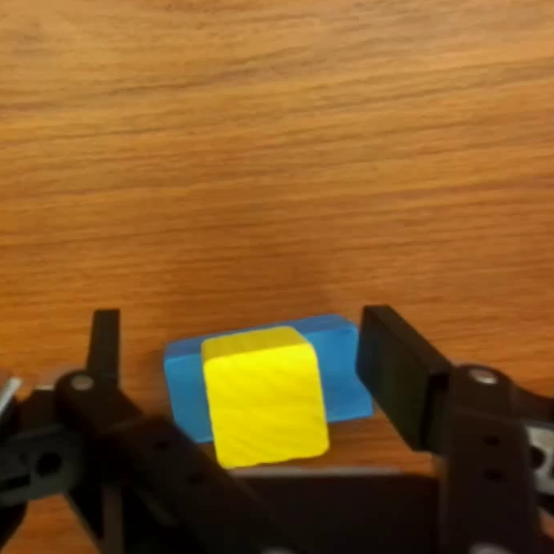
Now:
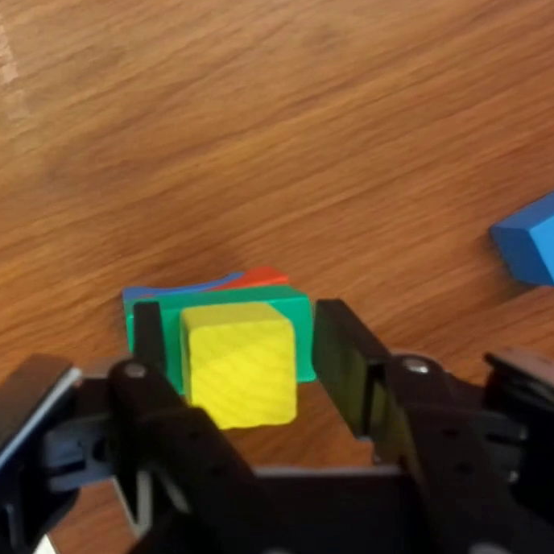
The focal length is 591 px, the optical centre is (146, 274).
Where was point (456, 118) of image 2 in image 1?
[164, 192]
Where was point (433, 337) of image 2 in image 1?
hidden
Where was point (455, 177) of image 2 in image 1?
[144, 265]
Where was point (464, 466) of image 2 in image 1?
on the gripper
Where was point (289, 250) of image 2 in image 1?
out of view
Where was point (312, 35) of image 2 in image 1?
[14, 31]
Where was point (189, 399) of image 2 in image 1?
moved
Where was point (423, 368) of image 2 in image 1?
on the gripper
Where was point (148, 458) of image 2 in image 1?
on the gripper
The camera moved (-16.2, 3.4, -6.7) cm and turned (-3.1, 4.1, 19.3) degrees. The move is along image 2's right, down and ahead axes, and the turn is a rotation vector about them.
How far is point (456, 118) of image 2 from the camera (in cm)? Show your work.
Same point in image 1: (164, 192)
Lens distortion: small
With the camera's turn undone = (164, 192) rotated by (3.1, -4.1, -19.3) degrees = (89, 165)
Parallax in x = 89 - 456 = -367 px
Pixels from centre = 89 - 146 = -57 px
Depth = (focal length × move right - pixels from centre × move ahead) / parallax = (591 × (-16.2) - (-57) × (-6.7)) / (-367) = (-9574.2 - 381.9) / (-367) = -9956.1 / (-367) = 27.1 cm
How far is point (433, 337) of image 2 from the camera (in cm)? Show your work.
Same point in image 1: hidden, so can't triangulate
Estimated depth ≈ 28.4 cm
